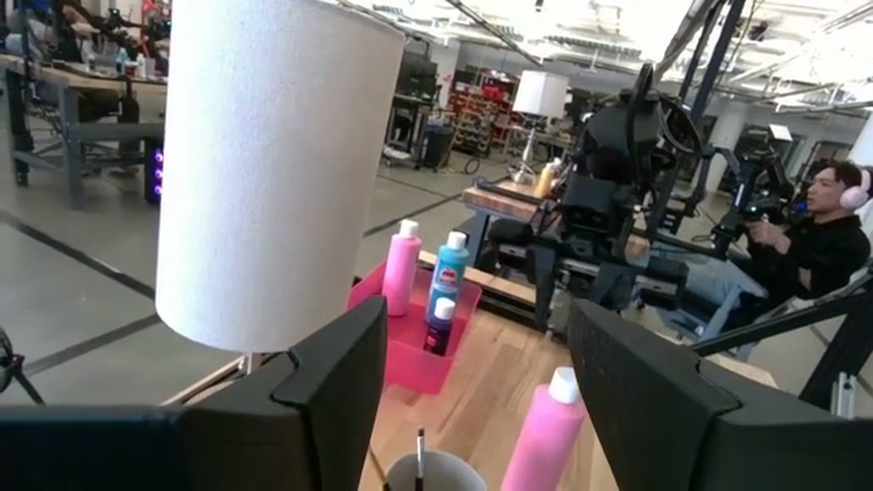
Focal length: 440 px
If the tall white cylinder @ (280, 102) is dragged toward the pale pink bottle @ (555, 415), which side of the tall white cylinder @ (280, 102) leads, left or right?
right
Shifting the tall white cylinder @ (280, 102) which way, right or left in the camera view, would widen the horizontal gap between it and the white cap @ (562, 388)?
left
